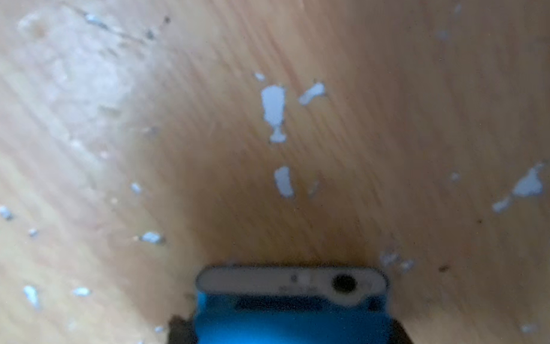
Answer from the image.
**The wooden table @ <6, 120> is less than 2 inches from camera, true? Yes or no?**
No

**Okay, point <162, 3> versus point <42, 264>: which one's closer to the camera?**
Point <162, 3>

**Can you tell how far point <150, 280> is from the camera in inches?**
4 inches

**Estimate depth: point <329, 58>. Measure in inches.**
3 inches

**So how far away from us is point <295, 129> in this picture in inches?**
3 inches

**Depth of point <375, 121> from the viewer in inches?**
3 inches

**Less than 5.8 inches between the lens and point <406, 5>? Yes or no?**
Yes

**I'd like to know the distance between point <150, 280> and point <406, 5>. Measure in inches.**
3 inches

